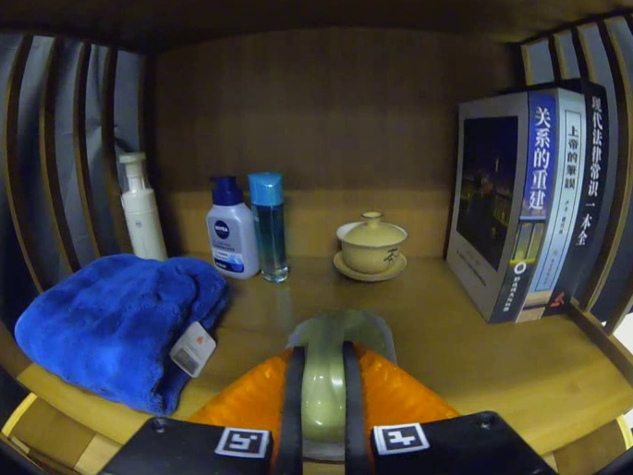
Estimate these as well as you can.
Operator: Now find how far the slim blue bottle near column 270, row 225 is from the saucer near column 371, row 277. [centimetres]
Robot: 13.1
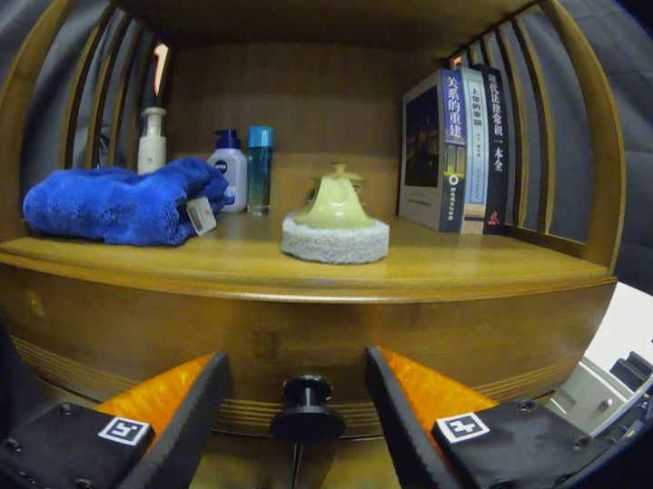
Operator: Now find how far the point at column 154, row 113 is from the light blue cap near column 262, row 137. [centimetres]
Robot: 17.3
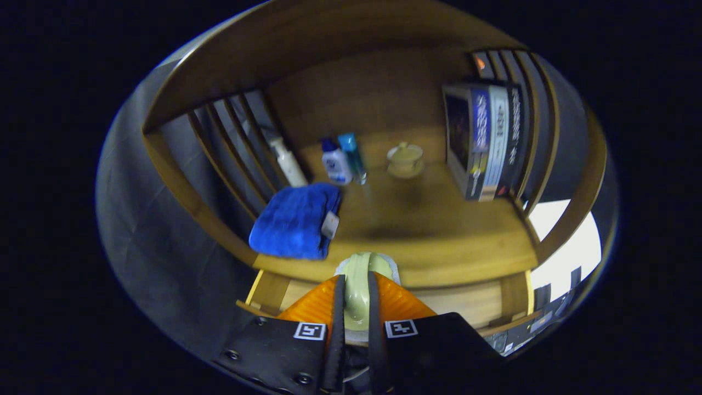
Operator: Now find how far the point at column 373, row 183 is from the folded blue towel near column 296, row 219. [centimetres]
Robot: 21.4
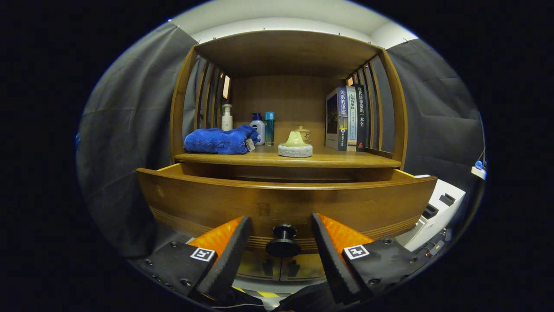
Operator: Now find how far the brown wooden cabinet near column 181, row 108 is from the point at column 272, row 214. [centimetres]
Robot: 32.5
